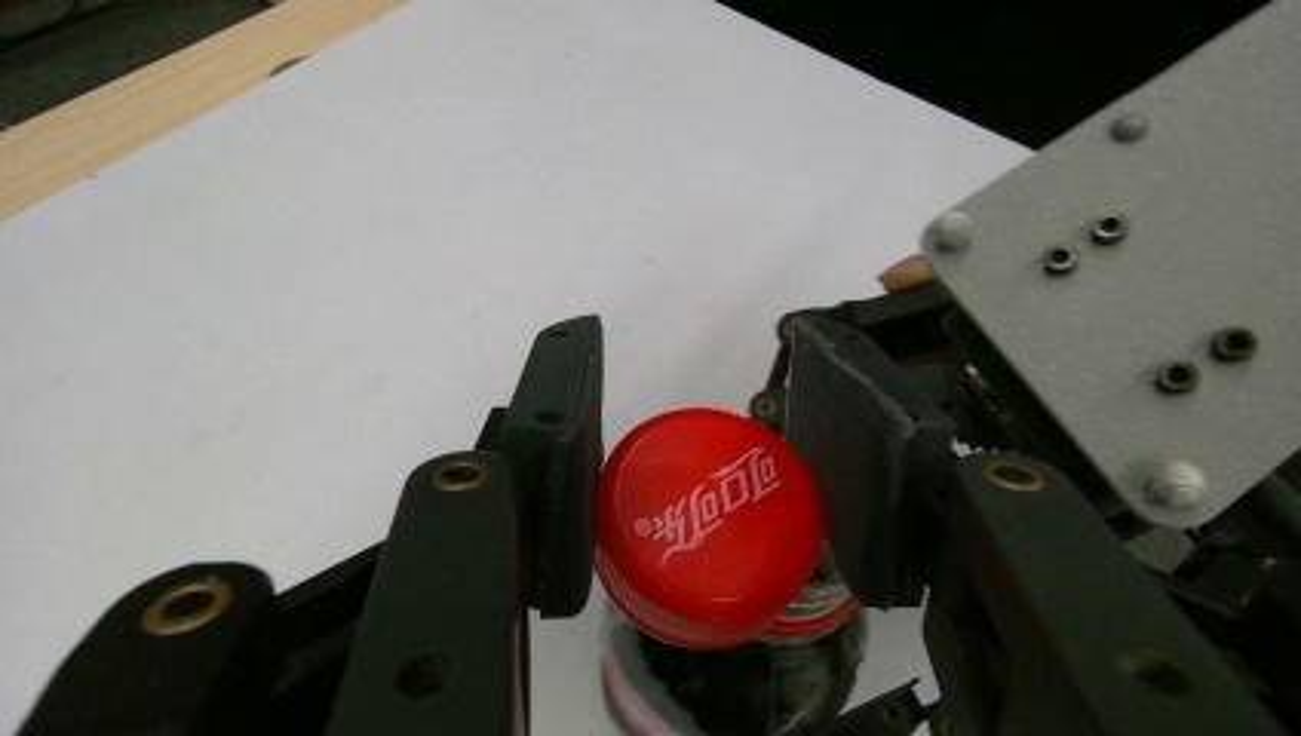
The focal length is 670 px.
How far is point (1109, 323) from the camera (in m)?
0.097
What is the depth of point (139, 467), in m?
0.278
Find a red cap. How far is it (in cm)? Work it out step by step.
Pixel: (707, 522)
Edge pixels: (710, 409), (710, 648)
Size in pixels = 648 - 409 = 239 px
Physical size ~ 3.2 cm
Distance from the camera = focal length * physical size / size in pixels = 670 * 3.2 / 239 = 9.0 cm
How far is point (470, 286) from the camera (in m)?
0.346
